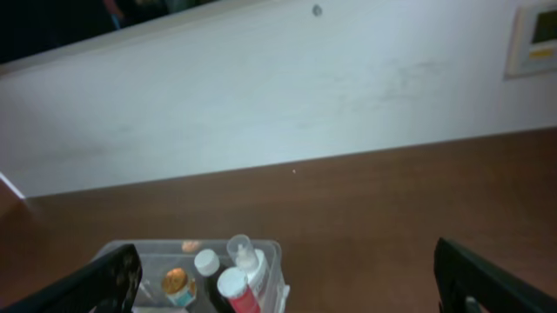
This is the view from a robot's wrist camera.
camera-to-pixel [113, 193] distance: 32.0 in.
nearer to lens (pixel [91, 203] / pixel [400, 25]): Pixel [400, 25].
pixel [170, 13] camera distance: 22.7 in.
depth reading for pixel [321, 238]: 19.7 in.
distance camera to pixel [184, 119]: 27.7 in.
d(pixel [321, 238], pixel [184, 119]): 17.3 in.
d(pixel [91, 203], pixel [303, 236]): 24.9 in.
